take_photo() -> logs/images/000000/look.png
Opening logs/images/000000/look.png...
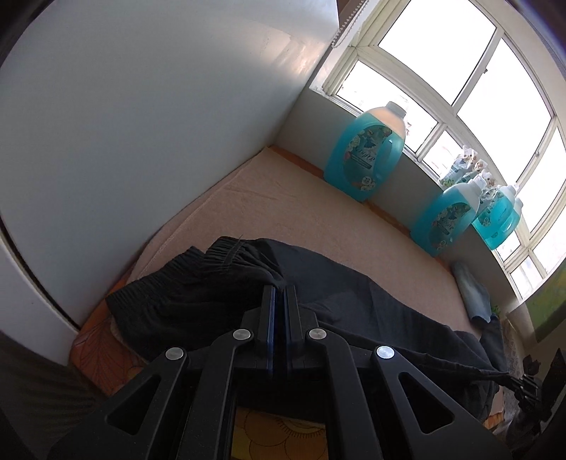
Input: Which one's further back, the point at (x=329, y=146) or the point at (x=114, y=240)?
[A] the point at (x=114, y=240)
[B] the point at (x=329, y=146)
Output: [B]
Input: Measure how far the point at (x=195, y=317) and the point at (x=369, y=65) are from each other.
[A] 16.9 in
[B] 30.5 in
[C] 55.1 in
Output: [C]
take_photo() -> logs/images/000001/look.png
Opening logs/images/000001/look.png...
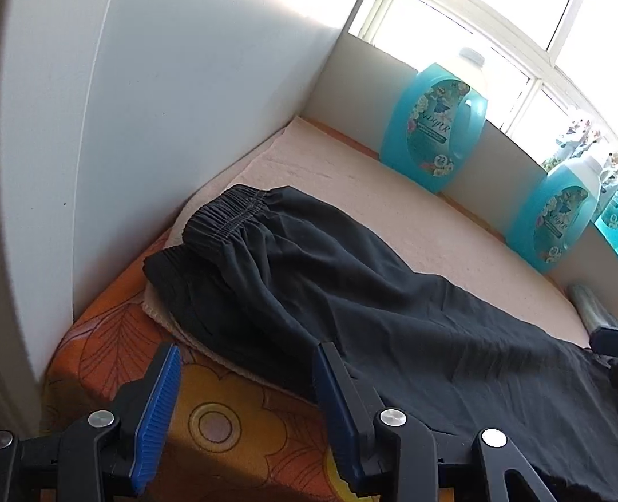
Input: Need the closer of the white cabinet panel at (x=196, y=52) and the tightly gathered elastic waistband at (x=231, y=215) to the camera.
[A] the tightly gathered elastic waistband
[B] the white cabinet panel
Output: [B]
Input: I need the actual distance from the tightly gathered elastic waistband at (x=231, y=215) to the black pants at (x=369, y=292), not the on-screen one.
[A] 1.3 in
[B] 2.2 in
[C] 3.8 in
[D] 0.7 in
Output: [C]
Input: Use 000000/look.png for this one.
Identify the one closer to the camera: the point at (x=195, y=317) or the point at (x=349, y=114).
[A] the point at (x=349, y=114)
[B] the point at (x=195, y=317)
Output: [B]
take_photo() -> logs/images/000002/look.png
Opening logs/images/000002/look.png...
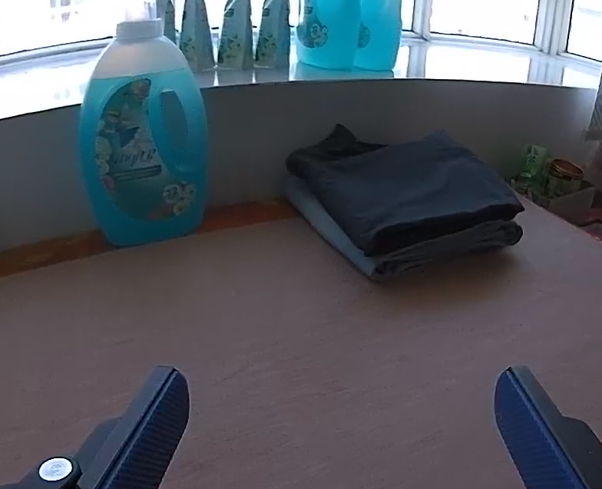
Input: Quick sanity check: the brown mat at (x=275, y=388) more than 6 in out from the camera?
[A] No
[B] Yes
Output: [B]
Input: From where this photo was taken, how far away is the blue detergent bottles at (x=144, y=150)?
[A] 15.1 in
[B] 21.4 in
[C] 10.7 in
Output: [B]
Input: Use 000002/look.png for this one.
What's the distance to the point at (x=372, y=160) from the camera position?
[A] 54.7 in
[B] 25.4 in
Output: [B]
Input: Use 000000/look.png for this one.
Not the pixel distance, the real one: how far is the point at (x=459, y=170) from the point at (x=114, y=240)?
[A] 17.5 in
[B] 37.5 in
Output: [B]
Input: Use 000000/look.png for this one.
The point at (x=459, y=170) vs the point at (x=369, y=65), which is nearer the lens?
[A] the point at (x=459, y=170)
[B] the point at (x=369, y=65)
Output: [A]
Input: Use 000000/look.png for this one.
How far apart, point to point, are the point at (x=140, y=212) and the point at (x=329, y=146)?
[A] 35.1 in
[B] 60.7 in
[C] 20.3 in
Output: [C]
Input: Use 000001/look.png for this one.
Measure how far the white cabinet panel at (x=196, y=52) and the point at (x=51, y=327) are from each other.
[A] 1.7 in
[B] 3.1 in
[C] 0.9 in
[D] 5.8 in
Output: [D]
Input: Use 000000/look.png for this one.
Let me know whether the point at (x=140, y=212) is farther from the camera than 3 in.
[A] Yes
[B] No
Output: [A]
